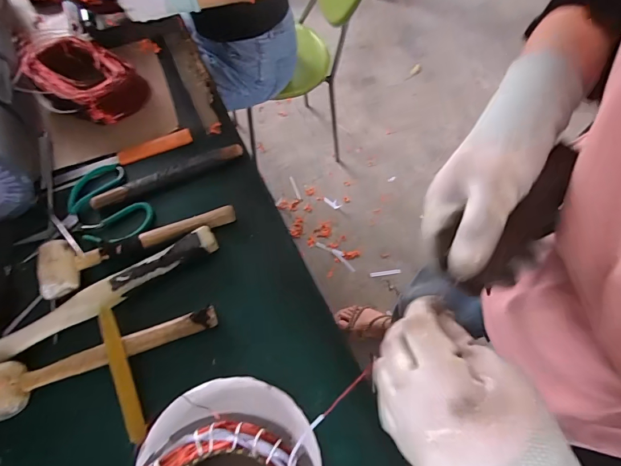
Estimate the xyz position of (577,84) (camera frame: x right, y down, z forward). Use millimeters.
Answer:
(180, -100, 256)

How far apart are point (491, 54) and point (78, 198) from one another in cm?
202.4

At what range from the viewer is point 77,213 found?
546 millimetres

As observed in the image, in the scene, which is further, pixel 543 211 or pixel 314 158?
pixel 314 158

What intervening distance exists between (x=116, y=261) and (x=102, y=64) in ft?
1.185

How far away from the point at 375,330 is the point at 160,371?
0.837m

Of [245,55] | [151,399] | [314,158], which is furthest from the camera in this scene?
[314,158]

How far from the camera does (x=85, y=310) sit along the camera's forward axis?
0.468m

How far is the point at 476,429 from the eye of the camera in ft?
0.623

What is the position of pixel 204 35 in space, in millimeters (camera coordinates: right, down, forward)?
(-277, -516, 990)

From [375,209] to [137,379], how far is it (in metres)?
1.153

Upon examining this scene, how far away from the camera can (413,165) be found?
61.95 inches

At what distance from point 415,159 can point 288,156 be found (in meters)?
0.542

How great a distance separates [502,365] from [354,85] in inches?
73.54

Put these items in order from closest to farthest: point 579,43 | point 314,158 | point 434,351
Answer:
point 434,351 < point 579,43 < point 314,158

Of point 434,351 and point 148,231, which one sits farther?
point 148,231

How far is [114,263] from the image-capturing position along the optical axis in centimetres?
49.6

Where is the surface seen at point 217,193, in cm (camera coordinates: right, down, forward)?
(-14.1, -5.9, 57.6)

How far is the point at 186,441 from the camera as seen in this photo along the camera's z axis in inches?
11.25

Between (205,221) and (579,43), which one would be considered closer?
(579,43)

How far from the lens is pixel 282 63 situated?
103.7cm

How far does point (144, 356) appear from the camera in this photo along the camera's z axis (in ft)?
1.521

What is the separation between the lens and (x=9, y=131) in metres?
0.532
